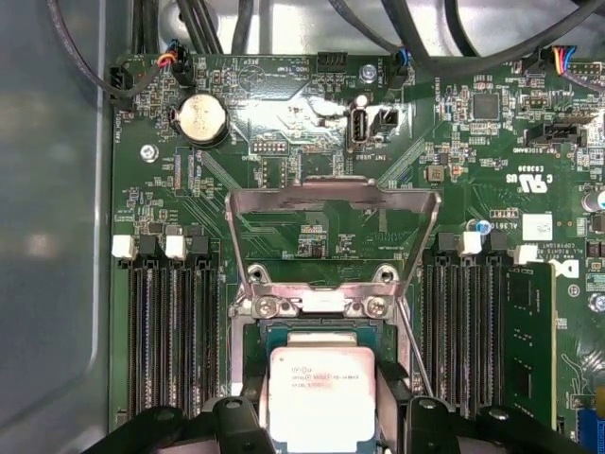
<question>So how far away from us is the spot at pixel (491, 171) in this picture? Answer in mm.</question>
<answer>163 millimetres</answer>
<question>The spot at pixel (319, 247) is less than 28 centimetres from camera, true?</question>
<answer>yep</answer>
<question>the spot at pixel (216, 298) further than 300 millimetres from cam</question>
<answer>nope</answer>
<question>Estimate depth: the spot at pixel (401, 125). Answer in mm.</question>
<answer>164 millimetres</answer>
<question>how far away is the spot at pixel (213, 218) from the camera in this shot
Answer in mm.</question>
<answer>162 millimetres</answer>
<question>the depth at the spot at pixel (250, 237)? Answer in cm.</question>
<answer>16.2 centimetres</answer>
